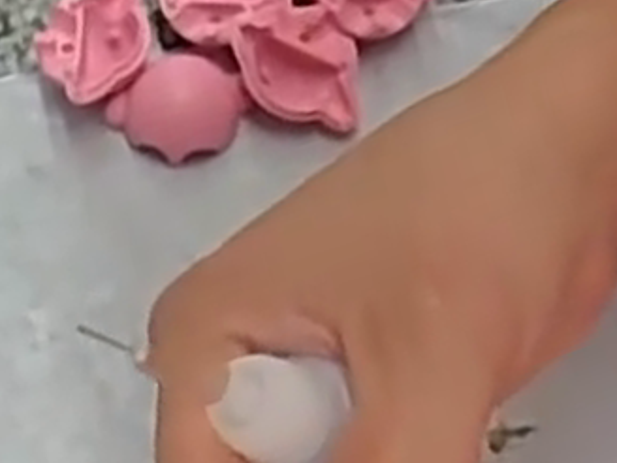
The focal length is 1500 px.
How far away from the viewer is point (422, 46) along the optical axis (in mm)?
395

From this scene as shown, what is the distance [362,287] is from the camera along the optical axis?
0.803 ft

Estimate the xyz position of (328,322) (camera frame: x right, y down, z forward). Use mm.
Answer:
(3, 15, 246)

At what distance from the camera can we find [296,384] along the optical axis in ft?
0.78

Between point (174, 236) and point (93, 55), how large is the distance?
52mm

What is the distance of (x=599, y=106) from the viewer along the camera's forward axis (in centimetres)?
27.9

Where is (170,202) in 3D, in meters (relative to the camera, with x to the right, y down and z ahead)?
(-0.034, -0.007, 0.370)

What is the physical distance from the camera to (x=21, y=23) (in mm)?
392

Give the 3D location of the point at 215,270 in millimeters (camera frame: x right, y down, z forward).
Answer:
(-16, 7, 261)

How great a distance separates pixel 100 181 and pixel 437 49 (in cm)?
9.6

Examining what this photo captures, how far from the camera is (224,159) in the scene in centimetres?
37.5

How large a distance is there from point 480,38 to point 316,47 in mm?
48

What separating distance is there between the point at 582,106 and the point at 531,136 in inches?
0.68

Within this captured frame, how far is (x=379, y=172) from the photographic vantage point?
0.863 feet

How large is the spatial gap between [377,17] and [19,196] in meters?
0.10

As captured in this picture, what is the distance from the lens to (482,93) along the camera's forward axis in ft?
0.91

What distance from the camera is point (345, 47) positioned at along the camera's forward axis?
378mm
